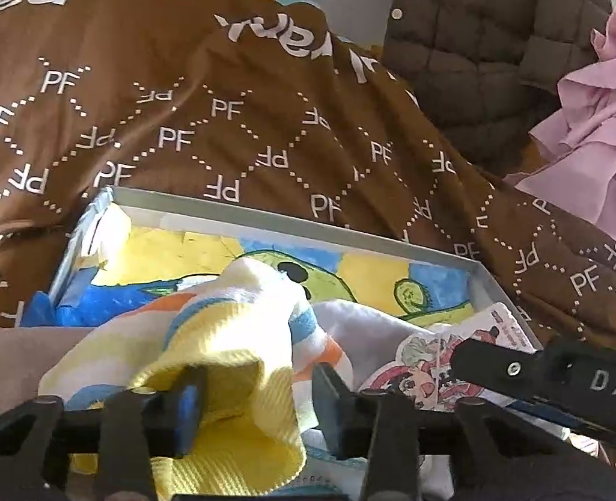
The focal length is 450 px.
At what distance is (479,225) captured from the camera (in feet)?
1.52

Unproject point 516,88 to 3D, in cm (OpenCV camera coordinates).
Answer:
(32.6, -24.8, 60.8)

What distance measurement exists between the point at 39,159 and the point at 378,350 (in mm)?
293

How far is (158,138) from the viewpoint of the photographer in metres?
0.39

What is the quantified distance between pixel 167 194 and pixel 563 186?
444 mm

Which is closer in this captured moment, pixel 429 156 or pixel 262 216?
pixel 262 216

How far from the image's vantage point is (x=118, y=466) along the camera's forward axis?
0.210 feet

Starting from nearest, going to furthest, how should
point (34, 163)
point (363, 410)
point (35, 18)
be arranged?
point (363, 410) < point (34, 163) < point (35, 18)

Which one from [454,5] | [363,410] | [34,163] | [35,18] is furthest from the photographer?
[454,5]

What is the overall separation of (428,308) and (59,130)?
353 mm

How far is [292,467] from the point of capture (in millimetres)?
131

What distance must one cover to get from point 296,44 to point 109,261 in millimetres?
373

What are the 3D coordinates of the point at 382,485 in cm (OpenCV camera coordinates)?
(1.3, 3.7, 6.4)

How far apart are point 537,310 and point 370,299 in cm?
18.0

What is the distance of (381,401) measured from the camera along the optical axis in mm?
97

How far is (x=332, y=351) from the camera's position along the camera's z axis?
22.2 centimetres

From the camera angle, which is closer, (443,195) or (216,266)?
(216,266)

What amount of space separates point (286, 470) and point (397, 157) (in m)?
0.43

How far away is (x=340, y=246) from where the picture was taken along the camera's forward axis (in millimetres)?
391

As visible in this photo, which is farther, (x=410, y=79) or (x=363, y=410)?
(x=410, y=79)

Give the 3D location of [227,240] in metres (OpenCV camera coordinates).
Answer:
(-0.064, -0.008, 0.355)

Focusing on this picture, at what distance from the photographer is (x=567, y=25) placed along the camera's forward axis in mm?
545

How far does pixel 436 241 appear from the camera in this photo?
471mm
